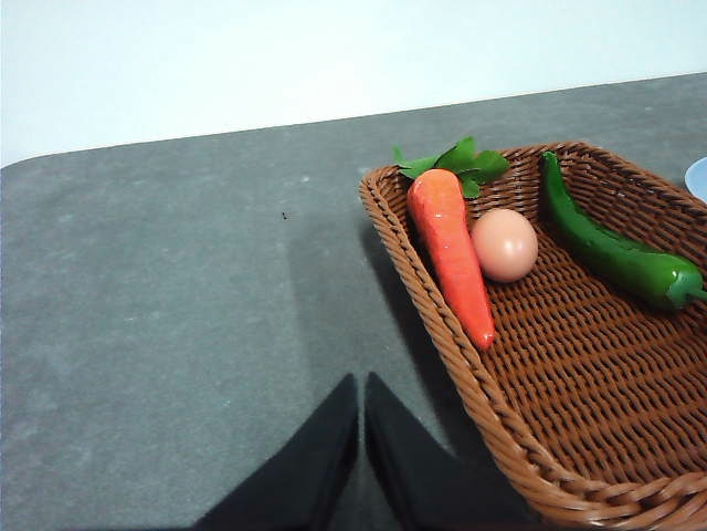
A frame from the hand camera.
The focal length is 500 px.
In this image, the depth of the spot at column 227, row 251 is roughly 433 millimetres.
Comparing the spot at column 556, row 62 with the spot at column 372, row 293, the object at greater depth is the spot at column 556, row 62.
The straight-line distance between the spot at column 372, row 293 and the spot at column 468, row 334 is 98 millimetres.
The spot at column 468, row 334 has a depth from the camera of 284 millimetres.
